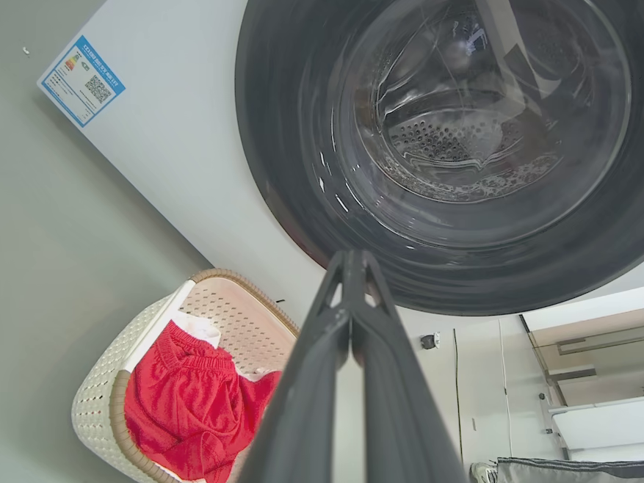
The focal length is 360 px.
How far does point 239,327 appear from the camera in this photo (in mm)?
510

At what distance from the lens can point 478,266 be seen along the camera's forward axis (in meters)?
0.452

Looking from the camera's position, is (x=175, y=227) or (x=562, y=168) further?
(x=175, y=227)

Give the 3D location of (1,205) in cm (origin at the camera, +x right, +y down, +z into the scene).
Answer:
(-37.5, -4.2, 43.3)

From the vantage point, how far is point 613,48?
282mm

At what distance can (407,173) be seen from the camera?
0.458 m

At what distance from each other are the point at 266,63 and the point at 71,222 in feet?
1.139

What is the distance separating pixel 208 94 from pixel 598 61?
1.254 ft

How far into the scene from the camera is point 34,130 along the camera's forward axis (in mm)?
493

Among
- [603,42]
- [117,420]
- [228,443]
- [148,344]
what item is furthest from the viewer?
[228,443]

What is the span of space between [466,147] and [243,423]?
1.592 feet

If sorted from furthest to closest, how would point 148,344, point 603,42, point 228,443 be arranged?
point 228,443 → point 148,344 → point 603,42

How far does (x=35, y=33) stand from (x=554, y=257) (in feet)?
2.561

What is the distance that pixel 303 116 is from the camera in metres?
0.384

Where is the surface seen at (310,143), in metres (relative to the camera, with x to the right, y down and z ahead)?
(-0.012, -0.108, 0.403)

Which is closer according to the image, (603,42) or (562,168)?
(603,42)

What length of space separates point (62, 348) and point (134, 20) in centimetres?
37.6

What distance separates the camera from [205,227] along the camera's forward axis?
0.523m

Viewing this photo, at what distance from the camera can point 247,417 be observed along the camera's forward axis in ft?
1.749

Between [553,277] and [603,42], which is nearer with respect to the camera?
[603,42]

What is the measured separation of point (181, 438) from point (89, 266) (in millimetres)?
256

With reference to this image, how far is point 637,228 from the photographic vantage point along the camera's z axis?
0.357 metres

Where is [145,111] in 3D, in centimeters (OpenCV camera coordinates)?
(-20.6, -15.1, 43.2)
